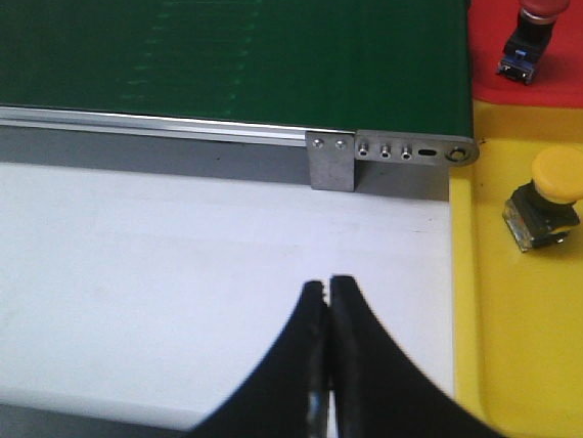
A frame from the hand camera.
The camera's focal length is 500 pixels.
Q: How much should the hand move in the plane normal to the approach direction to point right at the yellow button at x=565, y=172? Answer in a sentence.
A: The sideways and vertical offset from the gripper's axis to the yellow button at x=565, y=172 is 13.7 centimeters to the right and 2.9 centimeters down.
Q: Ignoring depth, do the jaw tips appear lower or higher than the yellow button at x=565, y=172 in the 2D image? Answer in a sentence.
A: The jaw tips are lower in the 2D image.
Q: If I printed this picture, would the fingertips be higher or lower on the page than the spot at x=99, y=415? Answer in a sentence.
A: In the picture, the fingertips appear higher than the spot at x=99, y=415.
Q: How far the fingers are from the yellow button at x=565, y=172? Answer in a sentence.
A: The Euclidean distance from the gripper fingertips to the yellow button at x=565, y=172 is 23.1 centimeters.
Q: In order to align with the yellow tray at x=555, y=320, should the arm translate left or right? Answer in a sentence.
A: The yellow tray at x=555, y=320 lies to the gripper's right.
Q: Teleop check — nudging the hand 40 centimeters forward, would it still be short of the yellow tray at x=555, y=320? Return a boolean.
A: false
